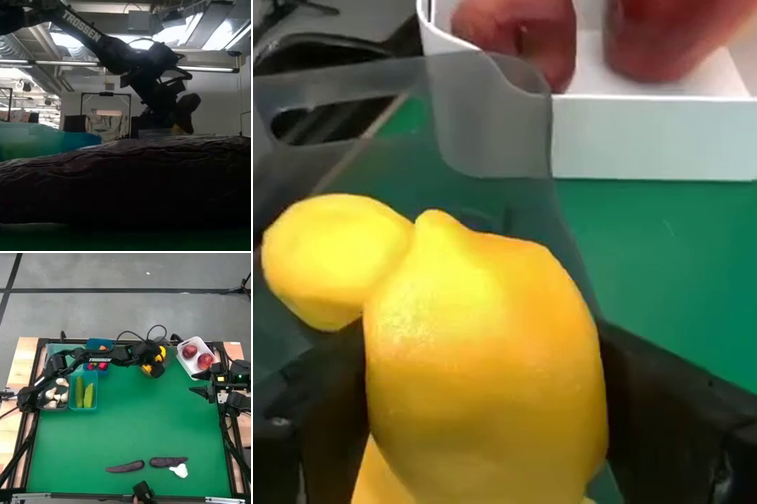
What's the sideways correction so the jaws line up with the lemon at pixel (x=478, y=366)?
left by 0.3cm

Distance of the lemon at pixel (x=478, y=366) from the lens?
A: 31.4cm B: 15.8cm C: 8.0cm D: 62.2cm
C

